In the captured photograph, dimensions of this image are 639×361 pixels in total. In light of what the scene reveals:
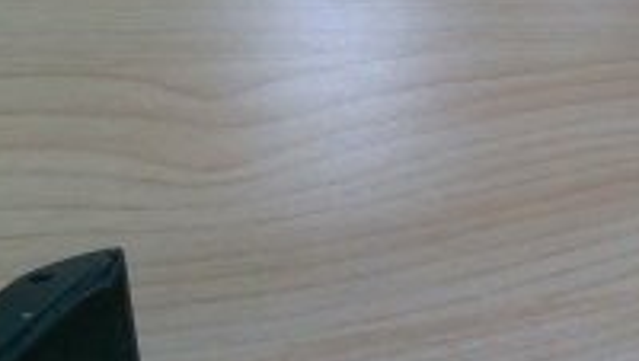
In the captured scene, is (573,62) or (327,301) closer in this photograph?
(327,301)

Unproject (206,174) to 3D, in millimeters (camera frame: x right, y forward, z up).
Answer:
(-24, 157, 1)

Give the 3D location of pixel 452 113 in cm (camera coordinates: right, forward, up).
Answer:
(3.5, 17.9, 1.7)

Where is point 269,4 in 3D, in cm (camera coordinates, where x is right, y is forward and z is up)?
(-1.3, 20.7, 4.9)

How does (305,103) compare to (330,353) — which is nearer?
(330,353)

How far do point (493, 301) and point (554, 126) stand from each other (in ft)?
0.206

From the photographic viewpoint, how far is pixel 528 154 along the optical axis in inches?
6.70

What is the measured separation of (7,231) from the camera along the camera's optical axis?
0.142 metres

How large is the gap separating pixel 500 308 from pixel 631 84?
0.317 ft

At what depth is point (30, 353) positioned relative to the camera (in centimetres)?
6.9

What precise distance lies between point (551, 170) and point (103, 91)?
0.356 feet

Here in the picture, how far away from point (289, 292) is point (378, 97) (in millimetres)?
66

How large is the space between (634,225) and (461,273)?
0.047m

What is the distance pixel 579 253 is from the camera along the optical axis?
148mm

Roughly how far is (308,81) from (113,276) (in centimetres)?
11.0

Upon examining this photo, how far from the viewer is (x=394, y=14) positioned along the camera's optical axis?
209mm

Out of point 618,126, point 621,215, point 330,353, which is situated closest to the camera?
point 330,353

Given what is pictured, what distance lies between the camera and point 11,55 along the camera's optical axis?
7.12 inches

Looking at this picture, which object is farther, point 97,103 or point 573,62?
point 573,62

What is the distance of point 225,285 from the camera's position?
13.6 centimetres

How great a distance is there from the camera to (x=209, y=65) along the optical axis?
185 mm

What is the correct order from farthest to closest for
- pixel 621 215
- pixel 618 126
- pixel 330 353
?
pixel 618 126 → pixel 621 215 → pixel 330 353

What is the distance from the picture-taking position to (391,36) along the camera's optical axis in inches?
7.90
